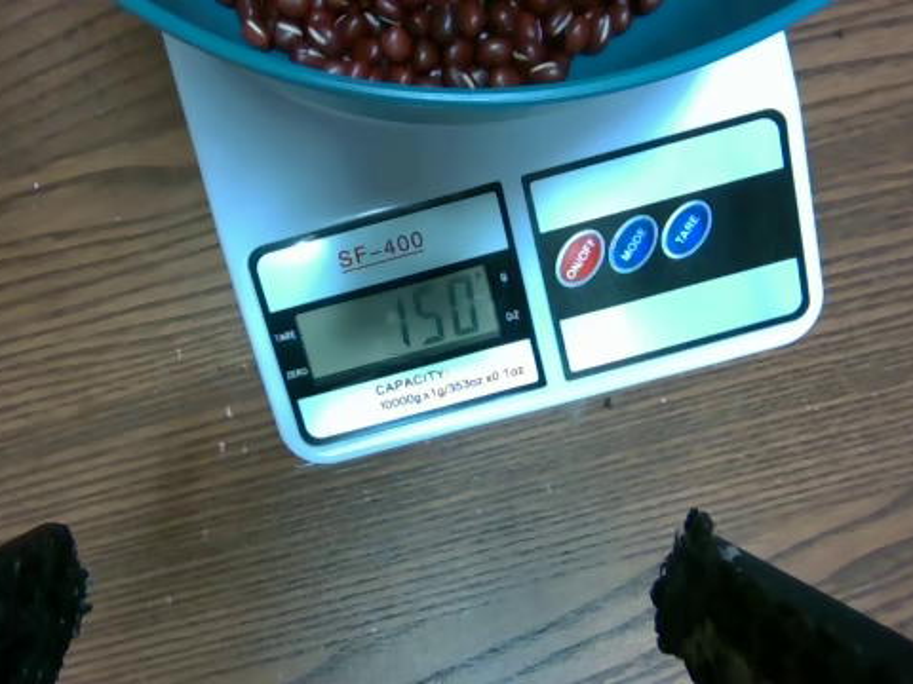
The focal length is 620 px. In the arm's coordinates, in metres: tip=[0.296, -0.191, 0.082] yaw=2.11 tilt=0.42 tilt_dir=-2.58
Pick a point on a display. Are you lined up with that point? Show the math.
Display: pixel (434, 314)
Where the gripper would land: (384, 456)
Error right in the image ≈ 0.013 m
Error up in the image ≈ 0.040 m
Image right, in the arm's axes = (cos(yaw), sin(yaw)) = (cos(2.11), sin(2.11)) = (-0.513, 0.858)
Image up, in the arm's axes = (-sin(yaw), cos(yaw)) = (-0.858, -0.513)
Move = error right × image right + error up × image up = 0.013 × (-0.513, 0.858) + 0.040 × (-0.858, -0.513) = (-0.041, -0.009) m
Target = tip + move = (0.296, -0.191) + (-0.041, -0.009) = (0.255, -0.200) m
Distance to move = √((-0.041)² + (-0.009)²) = 0.042 m
Lined up (within 0.02 m)? 0.042 ≥ 0.02, so no
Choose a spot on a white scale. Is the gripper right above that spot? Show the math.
White scale: pixel (493, 268)
Where the gripper would land: (384, 456)
Error right in the image ≈ 0.028 m
Error up in the image ≈ 0.052 m
Image right, in the arm's axes = (cos(yaw), sin(yaw)) = (cos(2.11), sin(2.11)) = (-0.513, 0.858)
Image up, in the arm's axes = (-sin(yaw), cos(yaw)) = (-0.858, -0.513)
Move = error right × image right + error up × image up = 0.028 × (-0.513, 0.858) + 0.052 × (-0.858, -0.513) = (-0.059, -0.003) m
Target = tip + move = (0.296, -0.191) + (-0.059, -0.003) = (0.237, -0.194) m
Distance to move = √((-0.059)² + (-0.003)²) = 0.059 m
Lined up (within 0.02 m)? 0.059 ≥ 0.02, so no
